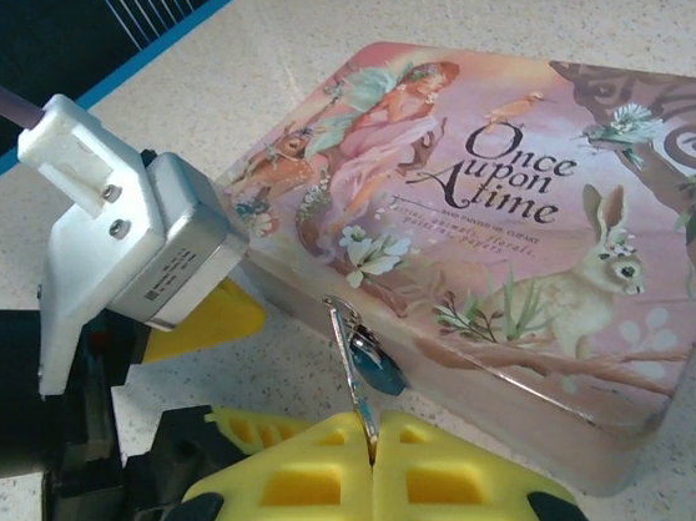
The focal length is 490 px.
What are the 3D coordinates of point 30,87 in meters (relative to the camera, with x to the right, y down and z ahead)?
(-0.423, -0.230, 0.658)

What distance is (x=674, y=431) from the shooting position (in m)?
0.21

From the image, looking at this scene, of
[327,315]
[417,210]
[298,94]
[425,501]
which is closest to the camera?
[425,501]

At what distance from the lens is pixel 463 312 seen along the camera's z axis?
0.602ft

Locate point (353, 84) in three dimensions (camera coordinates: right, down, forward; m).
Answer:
(0.004, -0.112, 0.309)

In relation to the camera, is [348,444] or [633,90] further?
[633,90]

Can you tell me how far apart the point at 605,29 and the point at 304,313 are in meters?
0.36

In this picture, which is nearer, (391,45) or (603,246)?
(603,246)

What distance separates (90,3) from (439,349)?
739mm

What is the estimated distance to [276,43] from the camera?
59.1cm

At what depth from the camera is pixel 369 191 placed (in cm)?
24.3

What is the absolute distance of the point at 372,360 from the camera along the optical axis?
232 millimetres

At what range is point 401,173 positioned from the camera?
243 millimetres

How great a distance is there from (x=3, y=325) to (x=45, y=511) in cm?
6.5

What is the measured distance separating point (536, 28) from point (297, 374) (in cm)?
37.8

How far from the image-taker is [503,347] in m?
0.17

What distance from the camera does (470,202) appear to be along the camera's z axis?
8.52 inches

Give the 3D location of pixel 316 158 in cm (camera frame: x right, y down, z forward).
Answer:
(-1.7, -5.6, 27.2)

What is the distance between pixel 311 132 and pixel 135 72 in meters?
0.53

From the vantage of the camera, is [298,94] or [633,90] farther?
[298,94]

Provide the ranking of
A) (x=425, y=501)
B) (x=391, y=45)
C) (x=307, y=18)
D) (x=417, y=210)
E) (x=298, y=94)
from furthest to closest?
(x=307, y=18), (x=298, y=94), (x=391, y=45), (x=417, y=210), (x=425, y=501)

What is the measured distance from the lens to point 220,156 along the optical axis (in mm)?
470

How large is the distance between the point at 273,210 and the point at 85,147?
0.387ft
